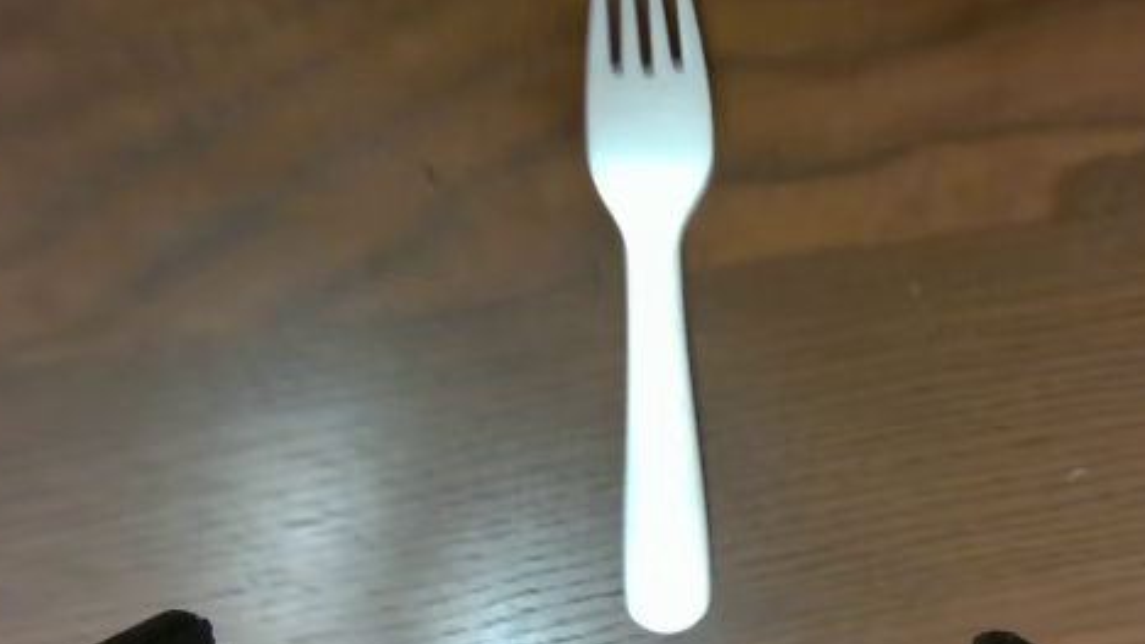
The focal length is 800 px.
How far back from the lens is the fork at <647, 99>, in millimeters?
The depth is 165 millimeters.

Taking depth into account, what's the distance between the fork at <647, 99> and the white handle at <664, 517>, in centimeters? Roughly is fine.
That's roughly 10 centimeters.

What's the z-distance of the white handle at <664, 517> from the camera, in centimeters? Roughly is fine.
Estimated at 20 centimeters.

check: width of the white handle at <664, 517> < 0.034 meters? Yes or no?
yes

